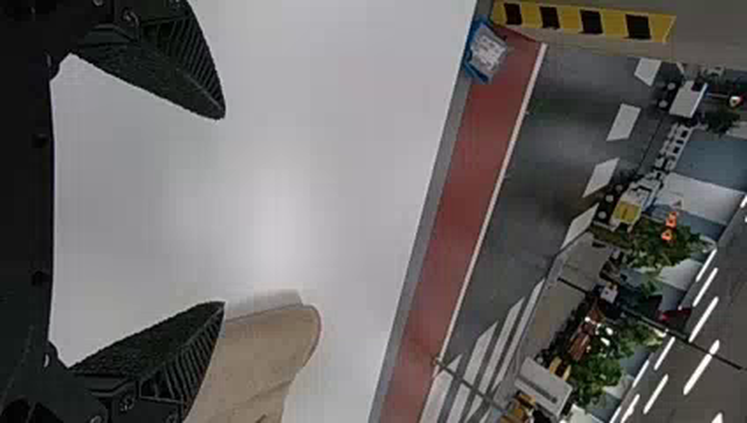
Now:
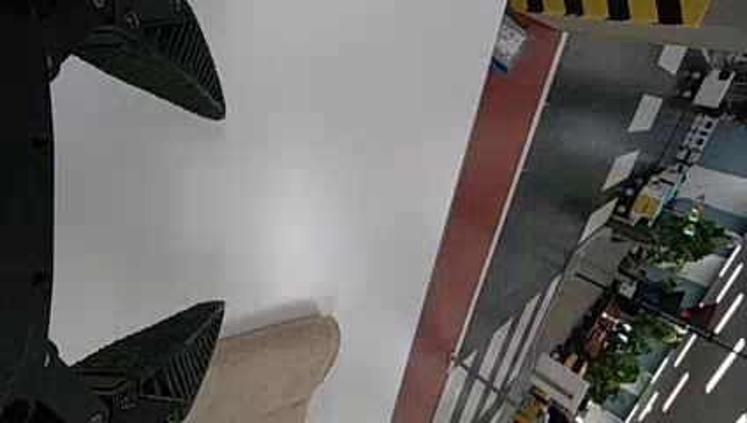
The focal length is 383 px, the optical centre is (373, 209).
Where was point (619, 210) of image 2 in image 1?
[600, 216]
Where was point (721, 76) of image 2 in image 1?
[694, 87]
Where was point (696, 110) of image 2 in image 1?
[672, 119]
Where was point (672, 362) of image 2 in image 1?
[652, 364]
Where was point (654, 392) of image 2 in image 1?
[635, 394]
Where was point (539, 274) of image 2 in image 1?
[523, 278]
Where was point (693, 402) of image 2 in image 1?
[672, 404]
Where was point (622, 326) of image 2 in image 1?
[604, 330]
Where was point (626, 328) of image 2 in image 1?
[608, 332]
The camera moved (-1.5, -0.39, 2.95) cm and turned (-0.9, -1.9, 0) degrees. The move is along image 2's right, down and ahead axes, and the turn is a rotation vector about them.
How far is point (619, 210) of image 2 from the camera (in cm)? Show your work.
Match in image 1: (600, 216)
Lens distortion: small
Without the rotation = (600, 216) rotated by (0.9, 1.9, 0) degrees = (617, 210)
Parallax in x = 617 - 619 = -2 px, too small to triangulate
Depth ≈ 770.7 cm
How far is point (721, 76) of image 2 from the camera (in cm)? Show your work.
Match in image 1: (694, 87)
Lens distortion: small
Without the rotation = (694, 87) rotated by (0.9, 1.9, 0) degrees = (718, 77)
Parallax in x = 718 - 721 = -3 px, too small to triangulate
Depth ≈ 794.3 cm
